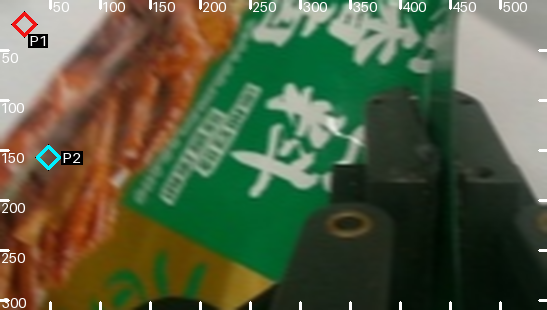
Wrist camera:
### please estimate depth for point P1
about 25.2 centimetres

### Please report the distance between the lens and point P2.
about 20.5 centimetres

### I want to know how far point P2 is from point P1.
about 7.8 centimetres

